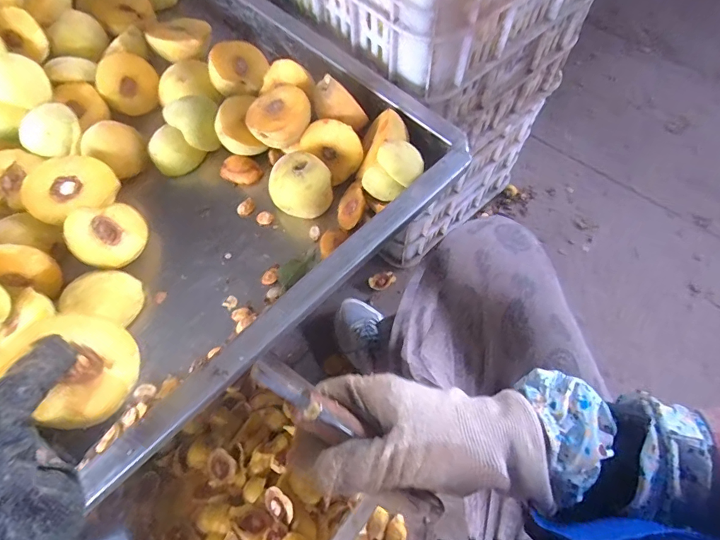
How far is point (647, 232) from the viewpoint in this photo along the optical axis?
35.54 inches

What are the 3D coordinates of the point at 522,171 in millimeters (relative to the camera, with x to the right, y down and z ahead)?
(361, -220, 977)

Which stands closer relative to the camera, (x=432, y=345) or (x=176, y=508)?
(x=432, y=345)

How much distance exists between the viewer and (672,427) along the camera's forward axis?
0.866ft

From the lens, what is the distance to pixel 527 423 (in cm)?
25.9

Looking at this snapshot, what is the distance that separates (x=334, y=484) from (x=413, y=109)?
357mm

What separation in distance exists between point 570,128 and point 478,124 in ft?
1.926

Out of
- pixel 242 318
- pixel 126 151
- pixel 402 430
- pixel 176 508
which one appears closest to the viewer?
pixel 402 430

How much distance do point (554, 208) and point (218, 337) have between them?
776mm

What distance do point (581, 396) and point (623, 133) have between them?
101.4 cm

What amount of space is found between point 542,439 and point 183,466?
454 millimetres

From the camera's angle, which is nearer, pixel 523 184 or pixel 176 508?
pixel 176 508

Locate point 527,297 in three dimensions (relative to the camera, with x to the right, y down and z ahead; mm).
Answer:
(128, 21, 335)

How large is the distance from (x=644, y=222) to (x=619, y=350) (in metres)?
0.302

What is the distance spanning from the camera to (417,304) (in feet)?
1.409

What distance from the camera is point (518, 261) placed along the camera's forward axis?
13.18 inches

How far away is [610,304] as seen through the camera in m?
0.826

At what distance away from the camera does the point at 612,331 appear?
0.803 metres

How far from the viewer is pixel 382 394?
26.3 centimetres

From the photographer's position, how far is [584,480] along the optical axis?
0.260 m

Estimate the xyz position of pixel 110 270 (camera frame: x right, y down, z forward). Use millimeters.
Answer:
(-230, 0, 405)

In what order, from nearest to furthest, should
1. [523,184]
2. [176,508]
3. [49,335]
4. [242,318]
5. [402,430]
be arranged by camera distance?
[402,430] → [49,335] → [242,318] → [176,508] → [523,184]
